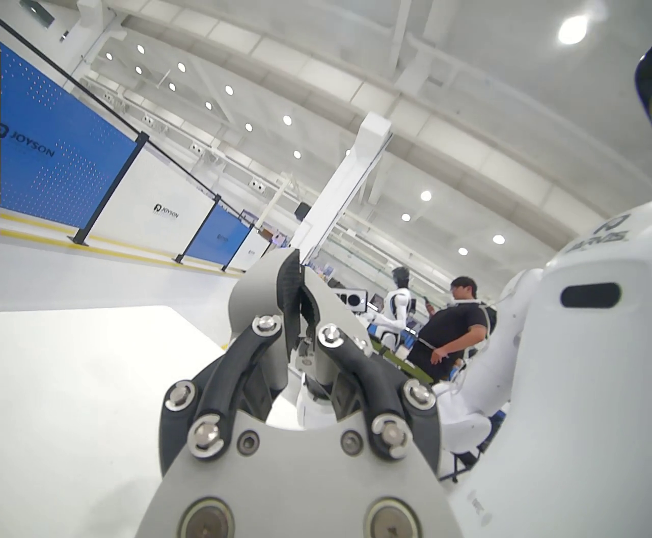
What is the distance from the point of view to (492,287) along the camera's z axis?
266.53 inches

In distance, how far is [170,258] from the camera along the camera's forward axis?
350.2 cm

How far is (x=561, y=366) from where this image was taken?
9.90 inches

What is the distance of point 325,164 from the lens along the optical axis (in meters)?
7.05

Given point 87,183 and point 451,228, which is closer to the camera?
point 87,183

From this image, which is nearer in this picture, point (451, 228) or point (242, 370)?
point (242, 370)

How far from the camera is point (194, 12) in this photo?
5.46 meters

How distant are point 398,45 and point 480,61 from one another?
147.3 centimetres

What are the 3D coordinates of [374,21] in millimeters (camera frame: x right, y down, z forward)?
(1241, -4711, 4260)

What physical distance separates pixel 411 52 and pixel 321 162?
10.781ft

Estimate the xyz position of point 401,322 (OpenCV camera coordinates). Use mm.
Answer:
(934, 506, 2451)

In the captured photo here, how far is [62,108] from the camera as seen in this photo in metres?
1.59

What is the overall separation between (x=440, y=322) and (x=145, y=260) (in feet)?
10.41

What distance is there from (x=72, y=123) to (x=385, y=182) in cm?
629.3

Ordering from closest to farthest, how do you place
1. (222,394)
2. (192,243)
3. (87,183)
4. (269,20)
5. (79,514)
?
(222,394) < (79,514) < (87,183) < (192,243) < (269,20)

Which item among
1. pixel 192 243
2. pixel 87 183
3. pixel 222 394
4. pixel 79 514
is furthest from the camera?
pixel 192 243

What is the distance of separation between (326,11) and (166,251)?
566.2cm

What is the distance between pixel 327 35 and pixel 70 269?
6.49 metres

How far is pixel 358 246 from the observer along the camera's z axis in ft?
24.44

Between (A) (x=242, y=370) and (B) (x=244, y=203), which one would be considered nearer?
(A) (x=242, y=370)

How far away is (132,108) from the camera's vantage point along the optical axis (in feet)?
22.10

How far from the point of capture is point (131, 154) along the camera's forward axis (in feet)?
7.22

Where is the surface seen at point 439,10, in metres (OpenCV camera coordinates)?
(1.996, -3.977, 3.338)
